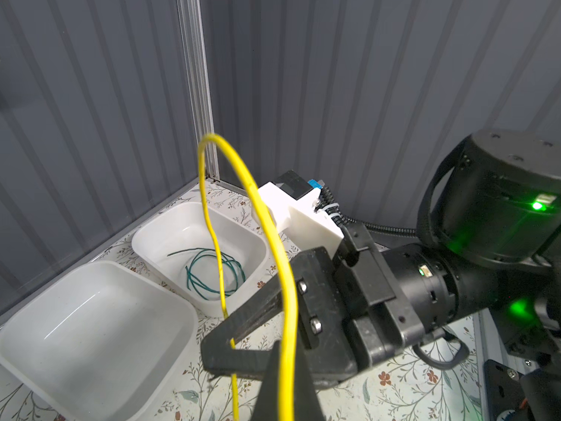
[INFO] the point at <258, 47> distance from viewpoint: 53.4 cm.
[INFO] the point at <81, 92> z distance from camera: 44.0 cm.
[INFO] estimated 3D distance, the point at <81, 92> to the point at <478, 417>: 78.6 cm.
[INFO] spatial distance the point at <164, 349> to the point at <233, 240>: 22.1 cm.
